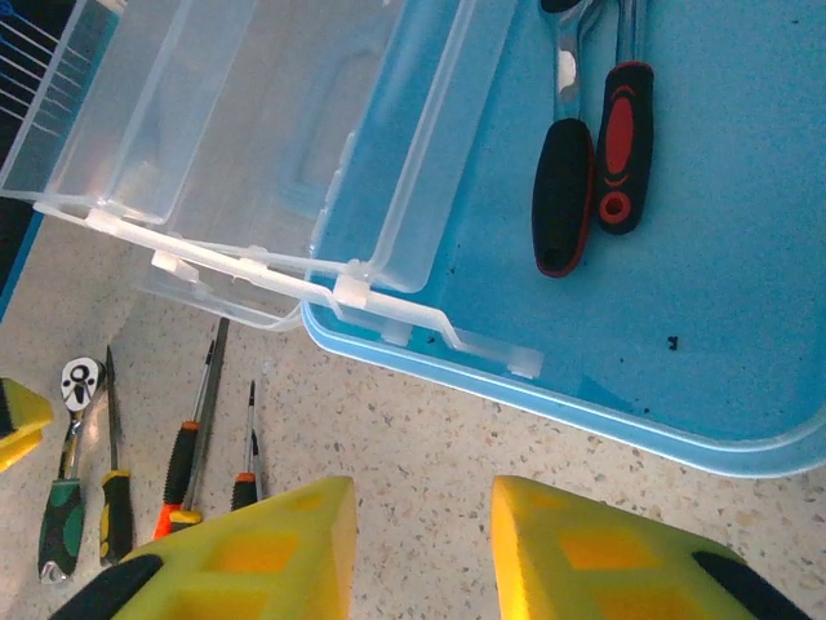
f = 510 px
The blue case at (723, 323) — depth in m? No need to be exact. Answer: 0.16
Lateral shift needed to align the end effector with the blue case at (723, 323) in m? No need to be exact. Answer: right: 0.10
